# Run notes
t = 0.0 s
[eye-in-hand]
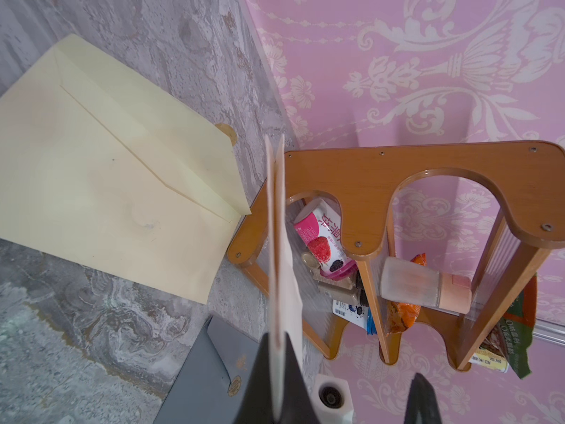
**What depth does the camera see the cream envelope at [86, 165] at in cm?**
The scene depth at the cream envelope at [86, 165] is 16.8 centimetres.

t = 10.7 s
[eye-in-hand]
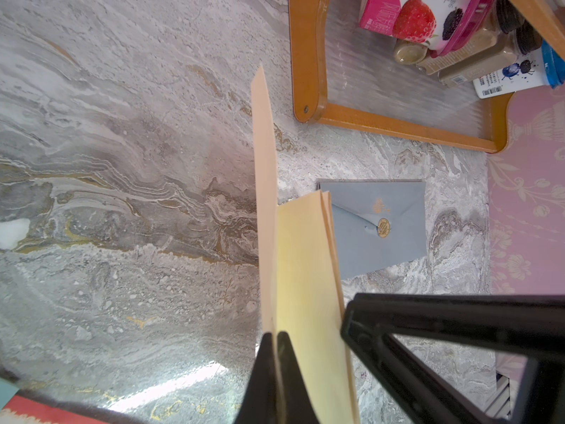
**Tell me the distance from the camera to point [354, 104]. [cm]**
The depth of point [354, 104] is 30.0 centimetres.

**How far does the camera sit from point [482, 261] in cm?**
Seen from the camera, point [482, 261] lies at a depth of 50.6 centimetres.

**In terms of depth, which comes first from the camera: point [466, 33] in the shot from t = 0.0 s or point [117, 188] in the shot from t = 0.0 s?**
Between point [117, 188] in the shot from t = 0.0 s and point [466, 33] in the shot from t = 0.0 s, the nearer to the camera turns out to be point [117, 188] in the shot from t = 0.0 s.

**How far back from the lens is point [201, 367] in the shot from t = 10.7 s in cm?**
The camera sees point [201, 367] in the shot from t = 10.7 s at a depth of 20.0 centimetres.

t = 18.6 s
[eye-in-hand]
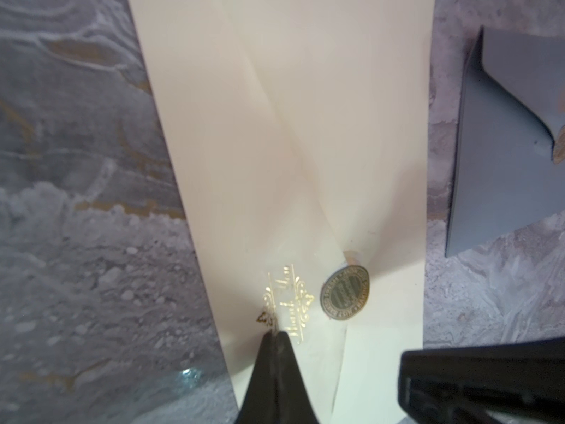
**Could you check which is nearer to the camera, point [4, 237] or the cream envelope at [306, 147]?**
In the depth comparison of point [4, 237] and the cream envelope at [306, 147], the closer one is point [4, 237].

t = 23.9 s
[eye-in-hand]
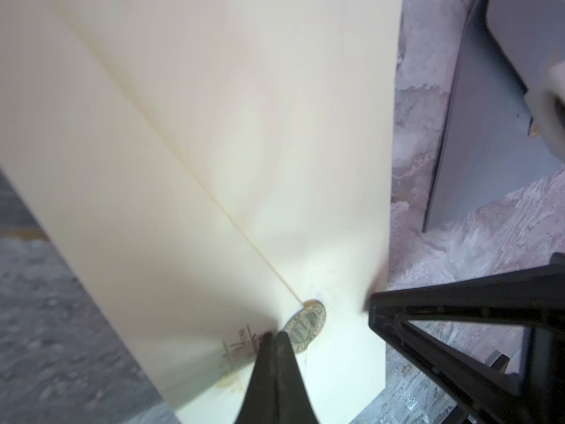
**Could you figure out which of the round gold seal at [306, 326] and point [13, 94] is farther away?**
Checking the round gold seal at [306, 326] against point [13, 94], the farther from the camera turns out to be the round gold seal at [306, 326].

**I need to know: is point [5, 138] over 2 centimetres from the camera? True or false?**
true

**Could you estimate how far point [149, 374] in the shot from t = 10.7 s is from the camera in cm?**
The picture puts point [149, 374] in the shot from t = 10.7 s at a depth of 17.9 centimetres.

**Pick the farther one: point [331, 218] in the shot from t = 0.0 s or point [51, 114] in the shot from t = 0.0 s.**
Comparing point [51, 114] in the shot from t = 0.0 s and point [331, 218] in the shot from t = 0.0 s, the more distant object is point [331, 218] in the shot from t = 0.0 s.

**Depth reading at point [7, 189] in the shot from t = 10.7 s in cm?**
Point [7, 189] in the shot from t = 10.7 s has a depth from the camera of 13.8 centimetres.

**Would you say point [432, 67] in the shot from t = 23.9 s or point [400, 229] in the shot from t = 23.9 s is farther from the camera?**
Comparing point [432, 67] in the shot from t = 23.9 s with point [400, 229] in the shot from t = 23.9 s, the object at greater depth is point [400, 229] in the shot from t = 23.9 s.

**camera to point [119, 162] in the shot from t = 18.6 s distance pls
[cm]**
In camera coordinates, point [119, 162] in the shot from t = 18.6 s has a depth of 6.4 centimetres.

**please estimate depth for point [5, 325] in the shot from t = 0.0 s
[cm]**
The camera sees point [5, 325] in the shot from t = 0.0 s at a depth of 14.2 centimetres.

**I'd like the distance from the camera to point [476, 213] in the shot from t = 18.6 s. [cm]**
The distance from the camera to point [476, 213] in the shot from t = 18.6 s is 14.7 centimetres.

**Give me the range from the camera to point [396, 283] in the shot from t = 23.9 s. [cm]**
The picture puts point [396, 283] in the shot from t = 23.9 s at a depth of 14.2 centimetres.

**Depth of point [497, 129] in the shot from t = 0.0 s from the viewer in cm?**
Point [497, 129] in the shot from t = 0.0 s appears at a camera distance of 30.9 centimetres.

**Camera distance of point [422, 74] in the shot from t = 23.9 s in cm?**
Looking through the camera, point [422, 74] in the shot from t = 23.9 s is about 9.8 centimetres away.

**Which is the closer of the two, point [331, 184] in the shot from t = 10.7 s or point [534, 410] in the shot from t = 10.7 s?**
Out of point [331, 184] in the shot from t = 10.7 s and point [534, 410] in the shot from t = 10.7 s, closest to the camera is point [534, 410] in the shot from t = 10.7 s.

